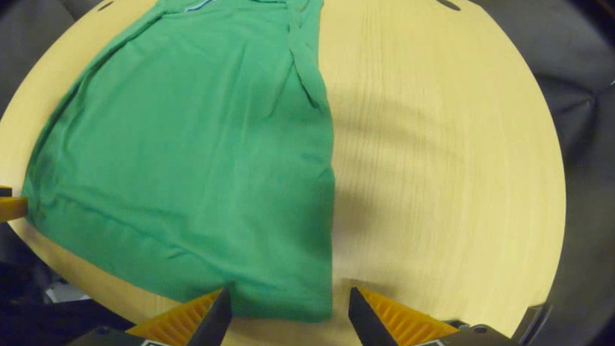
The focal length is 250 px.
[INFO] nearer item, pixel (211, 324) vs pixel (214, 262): pixel (211, 324)
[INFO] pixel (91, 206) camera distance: 13.7 centimetres
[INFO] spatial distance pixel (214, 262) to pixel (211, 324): 5.1 centimetres
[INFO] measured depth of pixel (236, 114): 17.3 centimetres
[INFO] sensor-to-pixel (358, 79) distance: 19.6 centimetres
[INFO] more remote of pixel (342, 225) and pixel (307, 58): pixel (307, 58)
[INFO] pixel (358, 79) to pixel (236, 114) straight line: 10.9 centimetres
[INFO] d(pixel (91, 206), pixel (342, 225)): 20.3 centimetres
